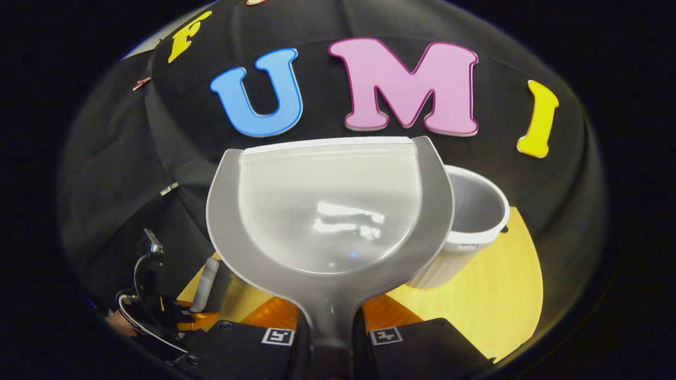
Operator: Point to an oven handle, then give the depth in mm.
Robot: no oven handle in this image
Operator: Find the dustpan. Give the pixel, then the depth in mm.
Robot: [329, 211], 147mm
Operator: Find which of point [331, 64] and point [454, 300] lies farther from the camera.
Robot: point [331, 64]
